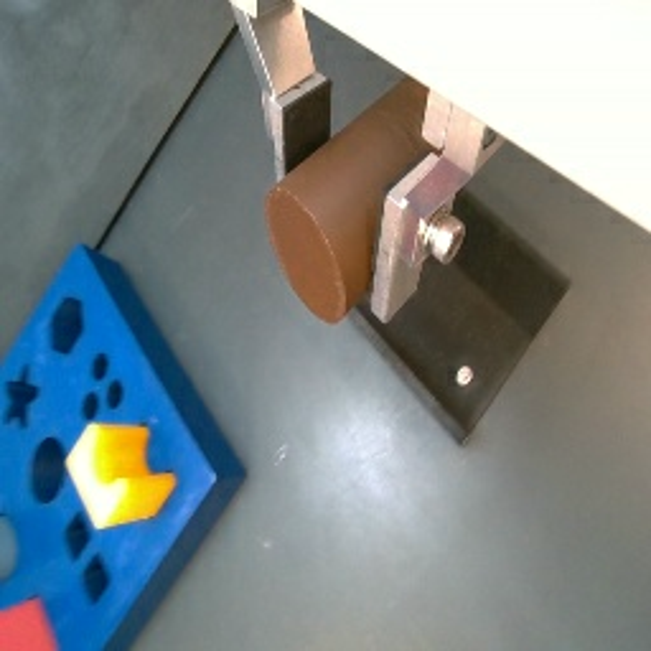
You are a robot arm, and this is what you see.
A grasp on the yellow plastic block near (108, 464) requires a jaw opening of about 5.1 centimetres.
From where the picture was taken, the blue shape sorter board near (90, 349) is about 35.0 centimetres away.
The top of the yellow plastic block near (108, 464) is 10.0 centimetres above the table.
